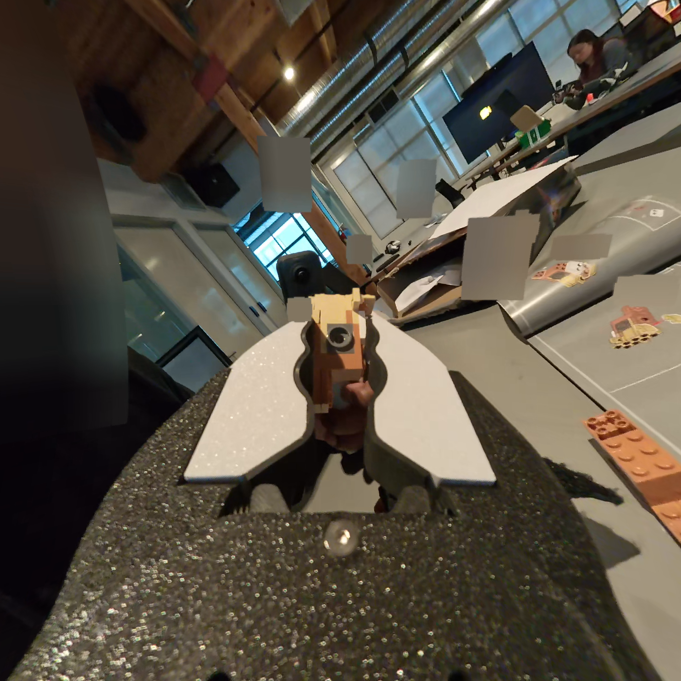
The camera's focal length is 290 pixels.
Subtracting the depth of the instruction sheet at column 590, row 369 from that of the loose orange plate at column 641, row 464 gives -2.7 inches.
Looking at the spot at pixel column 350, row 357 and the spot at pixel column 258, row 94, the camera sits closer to the spot at pixel column 350, row 357.
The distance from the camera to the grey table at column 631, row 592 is 4.0 inches.
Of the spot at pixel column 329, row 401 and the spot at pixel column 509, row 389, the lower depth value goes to the spot at pixel column 329, row 401.
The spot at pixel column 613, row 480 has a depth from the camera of 5.2 inches.
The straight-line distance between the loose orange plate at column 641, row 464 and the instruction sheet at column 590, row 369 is 3.3 inches.
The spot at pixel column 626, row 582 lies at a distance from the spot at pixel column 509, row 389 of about 5.0 inches.
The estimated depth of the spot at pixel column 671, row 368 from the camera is 6.0 inches.
